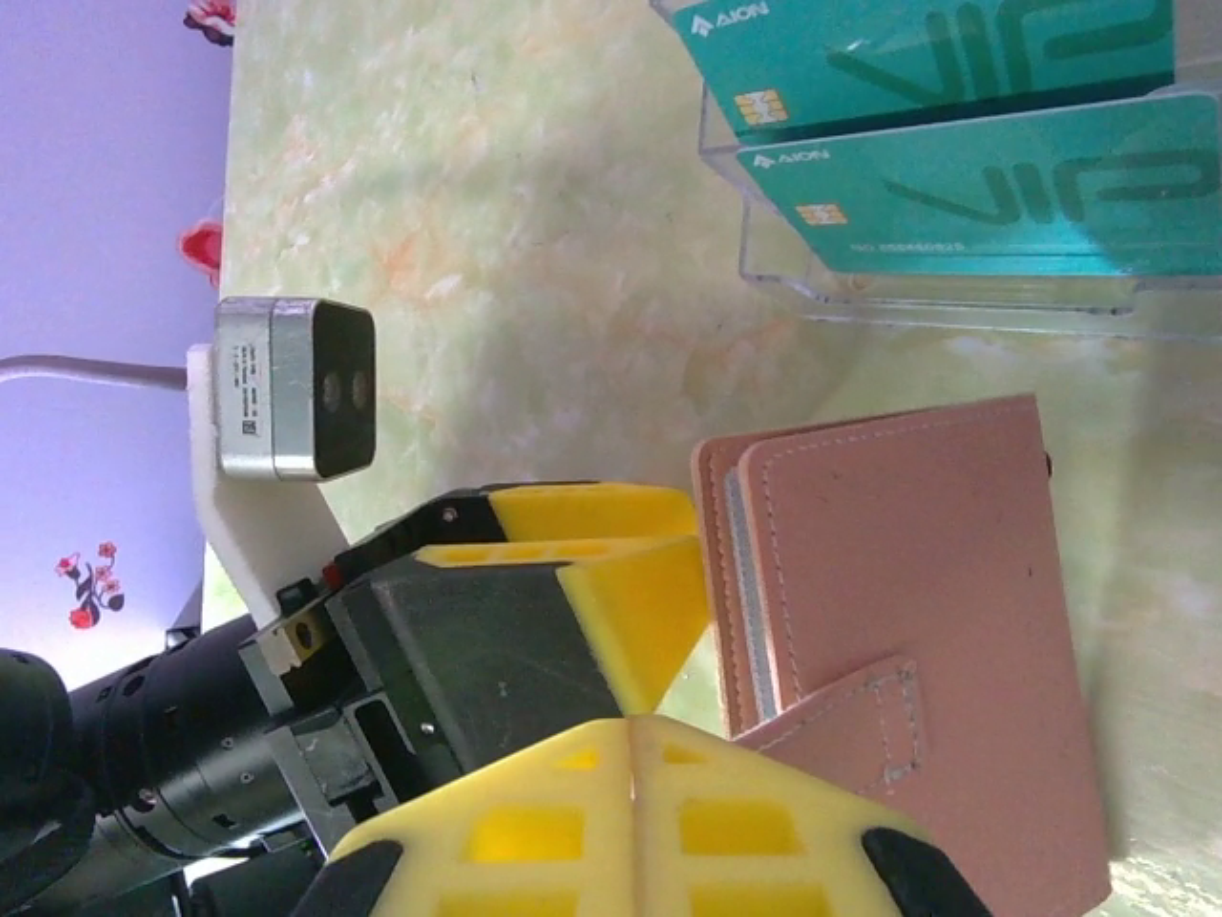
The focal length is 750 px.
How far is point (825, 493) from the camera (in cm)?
11.7
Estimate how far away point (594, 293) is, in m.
0.27
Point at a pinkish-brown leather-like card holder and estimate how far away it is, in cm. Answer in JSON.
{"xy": [884, 562], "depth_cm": 12.2}
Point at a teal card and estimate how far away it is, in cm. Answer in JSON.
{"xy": [808, 67], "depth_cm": 14.8}
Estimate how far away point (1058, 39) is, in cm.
12.1
